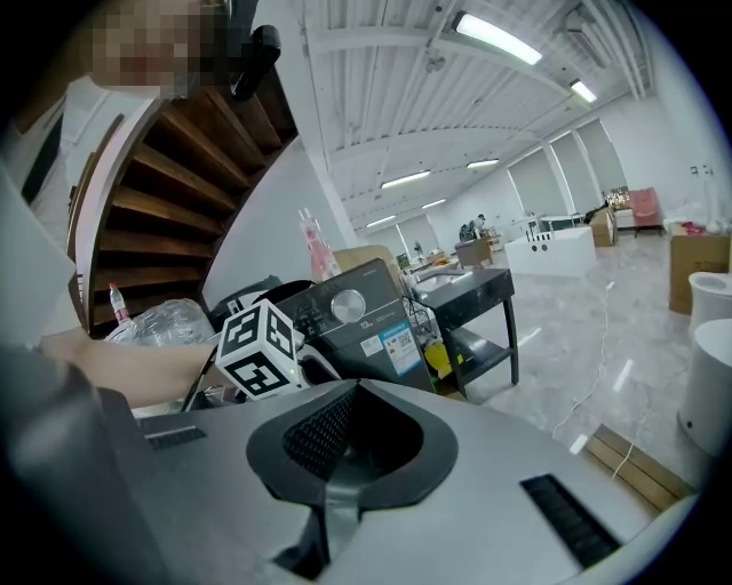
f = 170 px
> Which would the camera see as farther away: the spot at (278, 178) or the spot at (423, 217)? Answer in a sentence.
The spot at (423, 217) is further away.
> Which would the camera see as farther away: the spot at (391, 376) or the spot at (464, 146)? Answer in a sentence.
The spot at (464, 146) is further away.
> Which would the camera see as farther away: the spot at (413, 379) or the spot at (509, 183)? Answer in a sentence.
The spot at (509, 183) is further away.
